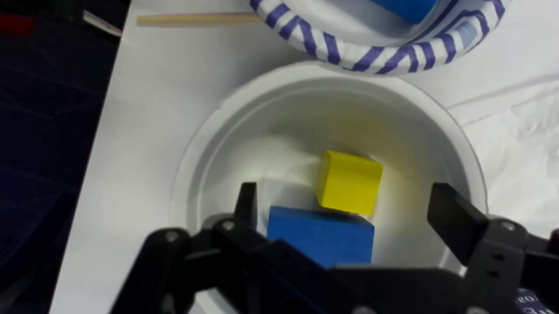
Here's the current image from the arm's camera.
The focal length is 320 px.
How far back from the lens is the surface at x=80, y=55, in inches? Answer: about 39.5 in
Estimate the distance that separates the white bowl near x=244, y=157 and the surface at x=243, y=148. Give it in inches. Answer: about 0.3 in
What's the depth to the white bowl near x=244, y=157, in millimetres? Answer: about 190 mm
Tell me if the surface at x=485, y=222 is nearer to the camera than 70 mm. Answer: no
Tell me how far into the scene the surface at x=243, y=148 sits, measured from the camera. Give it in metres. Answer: about 0.183 m
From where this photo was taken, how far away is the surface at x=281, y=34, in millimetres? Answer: about 163 mm
